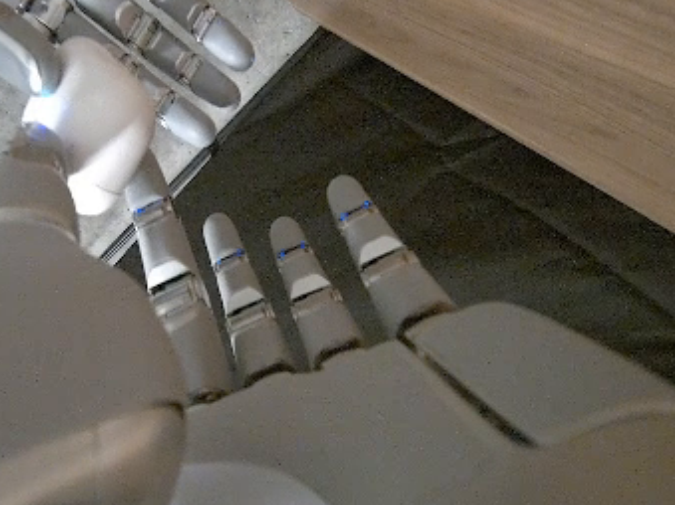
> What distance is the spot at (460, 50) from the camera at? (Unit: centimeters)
about 51.2 centimeters
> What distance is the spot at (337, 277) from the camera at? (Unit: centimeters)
about 61.1 centimeters
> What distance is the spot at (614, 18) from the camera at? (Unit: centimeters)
about 34.4 centimeters
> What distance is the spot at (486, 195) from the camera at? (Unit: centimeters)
about 57.3 centimeters
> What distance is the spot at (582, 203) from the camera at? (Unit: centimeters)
about 52.5 centimeters
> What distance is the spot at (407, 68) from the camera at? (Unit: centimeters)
about 64.7 centimeters
